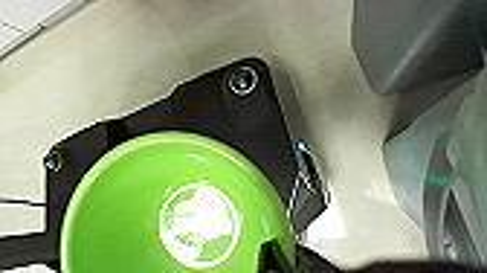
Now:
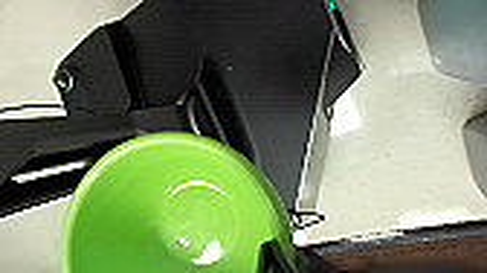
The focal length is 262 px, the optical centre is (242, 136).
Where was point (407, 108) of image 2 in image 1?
[375, 239]
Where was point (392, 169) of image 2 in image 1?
out of view
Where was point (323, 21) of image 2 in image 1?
[291, 162]
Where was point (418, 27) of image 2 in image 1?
[381, 164]
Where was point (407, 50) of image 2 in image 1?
[374, 184]
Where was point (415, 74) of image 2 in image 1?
[382, 207]
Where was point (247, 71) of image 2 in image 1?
hidden
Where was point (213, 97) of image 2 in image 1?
hidden
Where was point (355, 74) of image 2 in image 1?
[320, 207]
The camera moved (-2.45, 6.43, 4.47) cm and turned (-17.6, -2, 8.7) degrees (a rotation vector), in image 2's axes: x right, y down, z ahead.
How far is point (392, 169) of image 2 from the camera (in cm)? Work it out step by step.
Same point in image 1: out of view, so can't triangulate
Estimated depth ≈ 66.5 cm
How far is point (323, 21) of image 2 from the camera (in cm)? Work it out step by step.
Same point in image 1: (291, 162)
Lens distortion: small
Without the rotation = (291, 162) rotated by (17.6, 2, -8.7) degrees = (299, 72)
Disparity in y = 72 - 21 = 51 px
Pixels from centre = 72 - 136 = -64 px
Depth = (focal length · move down - pixels from centre · move ahead) / disparity = (262 · 6.43 - (-64) · 4.47) / 51 = (1684.66 - (-286.08)) / 51 = 1970.74 / 51 = 38.6 cm
